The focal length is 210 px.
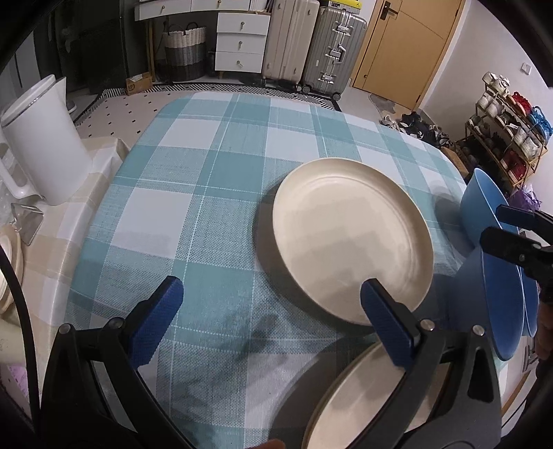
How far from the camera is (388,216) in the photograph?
269mm

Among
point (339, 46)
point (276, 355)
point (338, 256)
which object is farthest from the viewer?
point (339, 46)

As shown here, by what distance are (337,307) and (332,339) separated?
3.5cm

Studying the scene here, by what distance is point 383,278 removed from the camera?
220 millimetres

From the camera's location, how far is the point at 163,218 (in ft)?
0.735

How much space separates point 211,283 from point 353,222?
18.2 centimetres

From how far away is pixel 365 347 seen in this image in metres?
0.177

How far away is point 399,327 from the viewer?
0.068 metres

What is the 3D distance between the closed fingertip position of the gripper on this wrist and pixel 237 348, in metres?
0.096

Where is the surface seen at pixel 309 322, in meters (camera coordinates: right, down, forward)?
(0.039, 0.104, 0.188)

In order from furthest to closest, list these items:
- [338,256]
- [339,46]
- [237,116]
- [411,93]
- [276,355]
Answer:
1. [411,93]
2. [339,46]
3. [237,116]
4. [338,256]
5. [276,355]

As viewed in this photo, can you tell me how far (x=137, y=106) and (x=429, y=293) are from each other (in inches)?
73.70

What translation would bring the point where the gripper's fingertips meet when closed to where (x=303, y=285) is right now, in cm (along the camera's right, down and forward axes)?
(3.4, 3.4, 7.0)

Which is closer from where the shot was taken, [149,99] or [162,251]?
[162,251]

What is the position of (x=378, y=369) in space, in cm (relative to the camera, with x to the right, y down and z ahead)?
(10.9, 15.4, 15.0)

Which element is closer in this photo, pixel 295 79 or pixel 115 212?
pixel 115 212

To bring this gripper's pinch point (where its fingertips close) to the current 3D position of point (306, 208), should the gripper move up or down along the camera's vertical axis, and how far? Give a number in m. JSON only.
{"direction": "up", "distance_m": 0.044}

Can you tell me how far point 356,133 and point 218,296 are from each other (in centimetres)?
39.4

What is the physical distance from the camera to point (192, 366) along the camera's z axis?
0.146m

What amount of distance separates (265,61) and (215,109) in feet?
4.858

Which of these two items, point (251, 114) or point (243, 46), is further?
point (243, 46)

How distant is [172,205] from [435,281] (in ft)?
1.233

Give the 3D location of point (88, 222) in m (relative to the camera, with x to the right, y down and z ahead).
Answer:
(-0.379, 0.014, 0.327)

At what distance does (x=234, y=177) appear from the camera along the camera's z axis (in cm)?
27.3

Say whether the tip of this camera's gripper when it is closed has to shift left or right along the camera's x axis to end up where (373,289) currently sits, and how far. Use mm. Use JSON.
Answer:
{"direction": "right", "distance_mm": 54}

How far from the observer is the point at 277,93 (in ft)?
5.159

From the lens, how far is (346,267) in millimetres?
223
